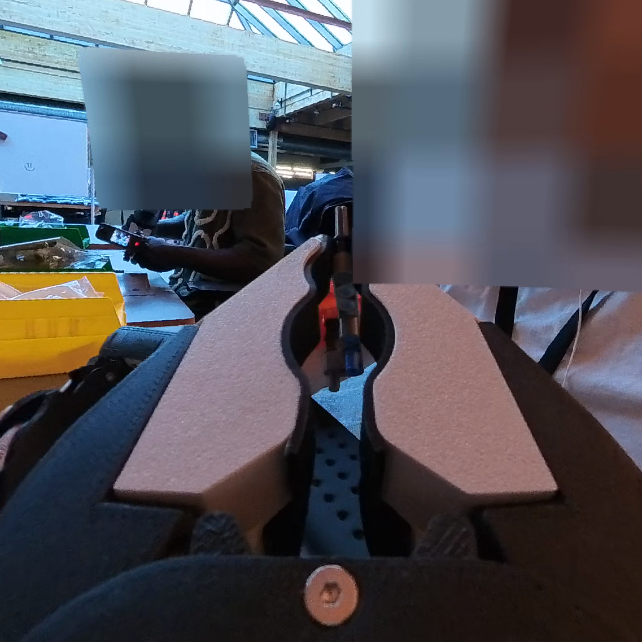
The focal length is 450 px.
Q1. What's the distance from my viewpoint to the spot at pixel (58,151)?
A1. Approximately 349.6 cm.

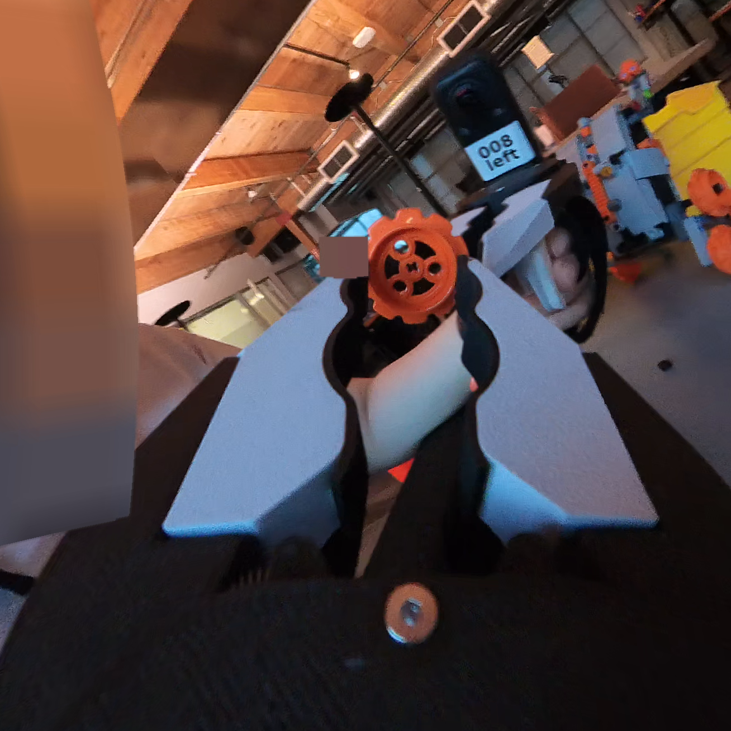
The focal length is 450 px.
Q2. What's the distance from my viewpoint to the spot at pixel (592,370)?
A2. Approximately 8.5 cm.

